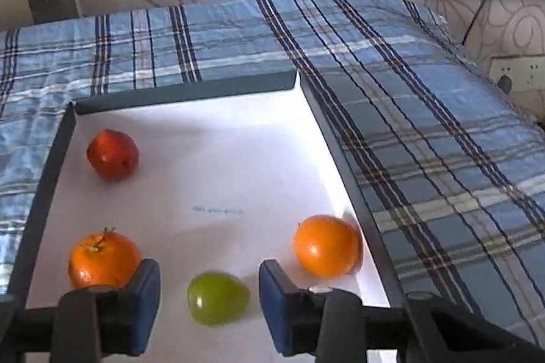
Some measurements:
**Which side of the wall socket, right or left in the camera view, faces away from the red fruit at (113, 154)?**
right

**In normalised coordinates running from -1 at the left edge to +1 at the right edge, is the stalked tangerine at (104, 259)'s horizontal coordinate negative or positive?**
negative

**If someone viewed this photo upside down, would the stalked tangerine at (104, 259) look lower than the red fruit at (113, 154) to them?**
no

**After turning the image a quarter turn counterclockwise, would the green fruit at (218, 299) sit below or above the wall socket?**
below

**Coming at the red fruit at (113, 154) from the side opposite the green fruit at (218, 299): is that the left or right in the camera image?**
left

